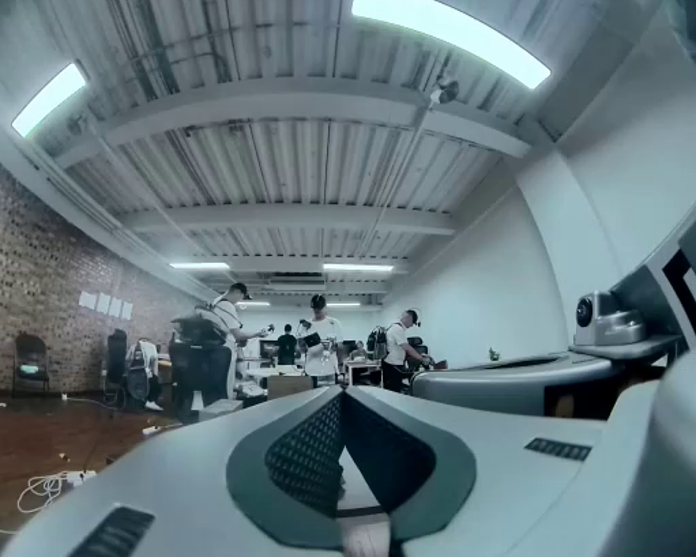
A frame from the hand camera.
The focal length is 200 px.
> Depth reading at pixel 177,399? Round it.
122 centimeters
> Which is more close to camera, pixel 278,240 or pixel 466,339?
pixel 466,339
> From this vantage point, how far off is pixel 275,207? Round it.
264 centimeters
